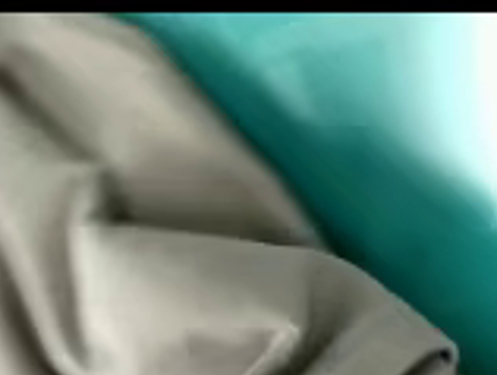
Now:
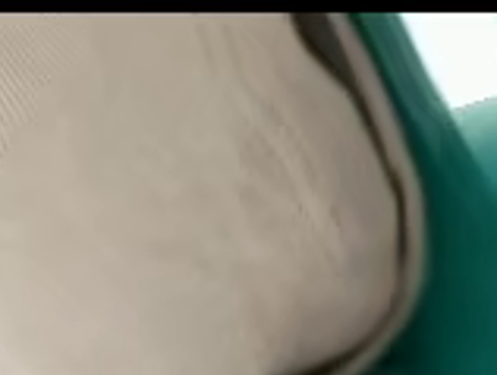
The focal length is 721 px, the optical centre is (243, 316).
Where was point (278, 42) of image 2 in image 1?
out of view
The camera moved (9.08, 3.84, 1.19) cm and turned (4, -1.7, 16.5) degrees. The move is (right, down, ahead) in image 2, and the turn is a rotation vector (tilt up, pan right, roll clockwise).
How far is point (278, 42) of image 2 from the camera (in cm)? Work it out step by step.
Same point in image 1: out of view, so can't triangulate
Estimated depth ~ 12.9 cm
